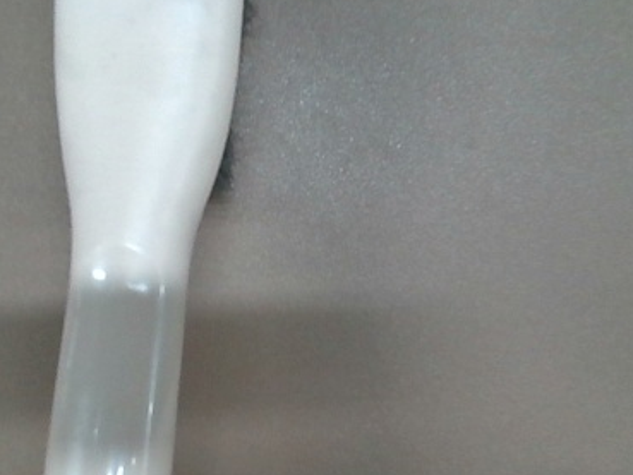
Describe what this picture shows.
A smooth white object that narrows into a shiny, see-through section lies on a plain grey-brown surface.
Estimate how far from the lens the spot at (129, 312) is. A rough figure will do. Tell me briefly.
13 cm or so.
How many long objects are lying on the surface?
Just one
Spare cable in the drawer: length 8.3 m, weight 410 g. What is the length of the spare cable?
The spare cable is 8.3 m long.
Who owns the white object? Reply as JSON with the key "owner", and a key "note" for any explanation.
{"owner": null, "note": "The photo doesn't show who owns it, so I can't tell."}
